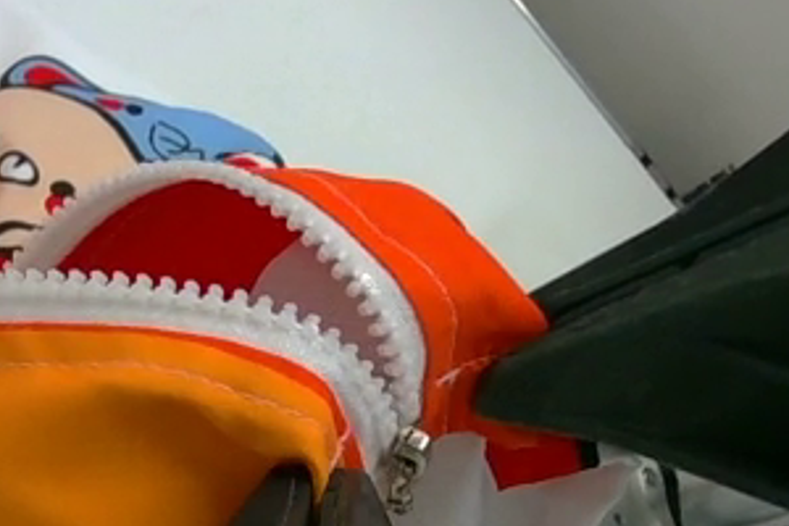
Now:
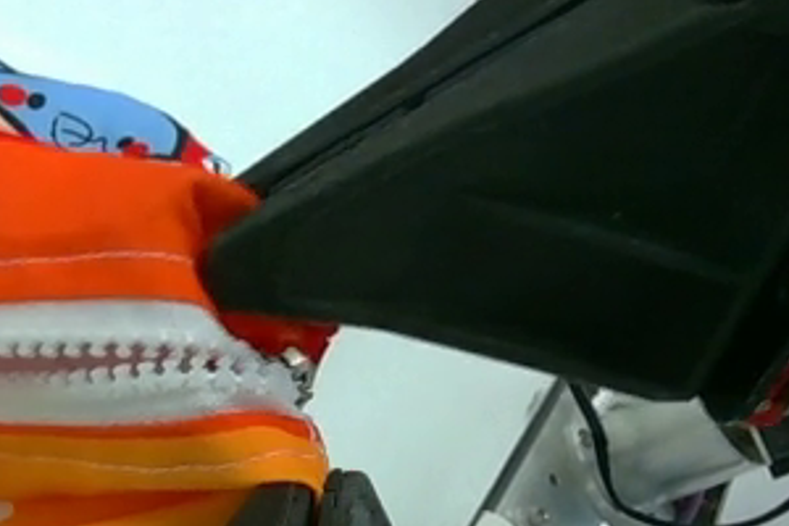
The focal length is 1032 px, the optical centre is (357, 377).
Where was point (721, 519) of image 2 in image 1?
out of view
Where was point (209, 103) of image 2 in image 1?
[277, 128]
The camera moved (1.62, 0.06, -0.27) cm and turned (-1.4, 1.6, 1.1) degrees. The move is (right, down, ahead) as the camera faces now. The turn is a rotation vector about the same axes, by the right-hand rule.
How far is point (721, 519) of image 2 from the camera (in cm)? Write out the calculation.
In image 1: out of view, so can't triangulate
Depth ~ 59.7 cm
